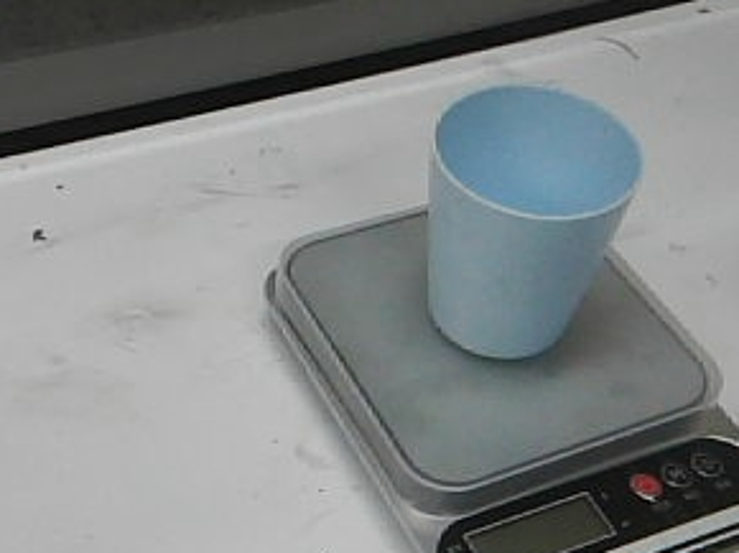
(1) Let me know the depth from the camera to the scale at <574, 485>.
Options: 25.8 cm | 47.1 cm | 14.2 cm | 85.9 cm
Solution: 47.1 cm
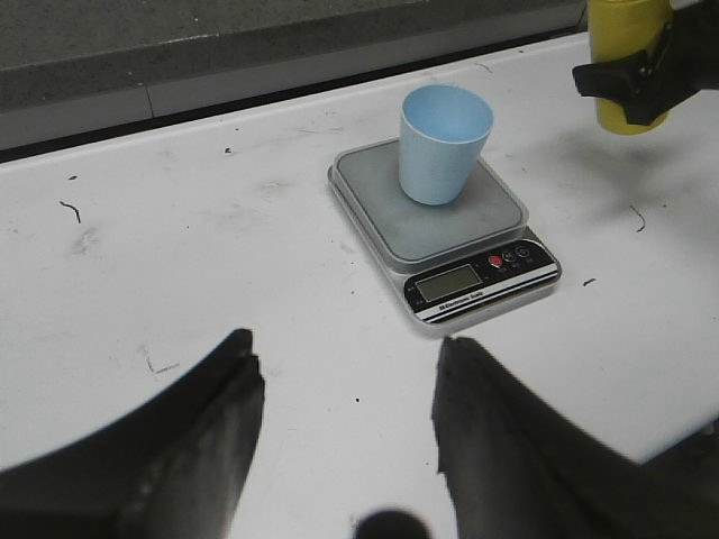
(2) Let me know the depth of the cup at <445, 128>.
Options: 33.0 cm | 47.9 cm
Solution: 47.9 cm
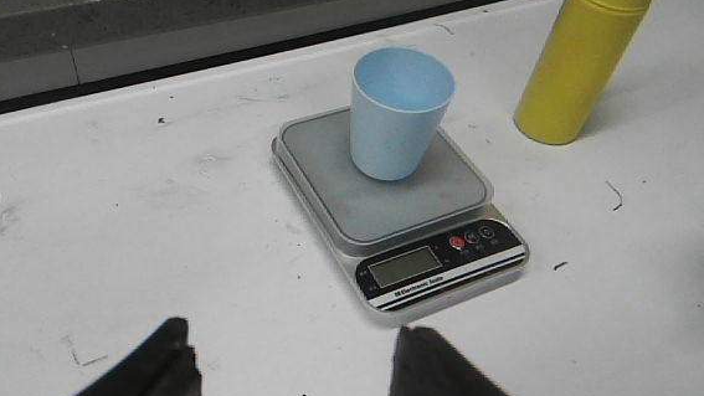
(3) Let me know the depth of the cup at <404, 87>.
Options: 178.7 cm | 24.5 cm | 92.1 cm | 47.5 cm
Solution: 47.5 cm
